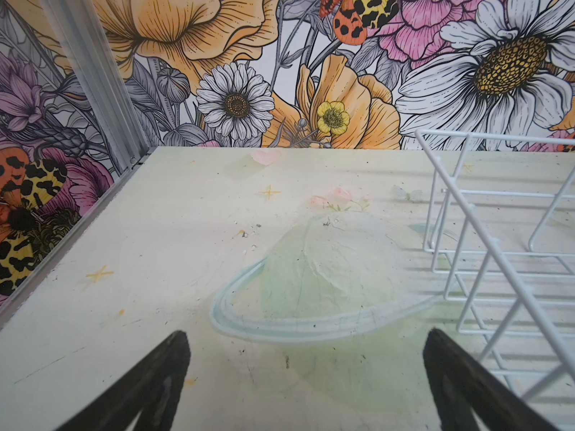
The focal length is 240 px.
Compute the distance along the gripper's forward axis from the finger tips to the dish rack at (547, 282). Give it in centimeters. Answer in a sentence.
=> In the pointing direction, the distance still to close between the jaws and the dish rack at (547, 282) is 12.2 centimeters.
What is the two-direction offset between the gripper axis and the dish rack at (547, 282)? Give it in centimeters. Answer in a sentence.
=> It's 24.4 centimeters to the right and 8.5 centimeters down in the gripper's frame.
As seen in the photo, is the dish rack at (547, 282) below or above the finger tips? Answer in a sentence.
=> The dish rack at (547, 282) appears above the finger tips in the photo.
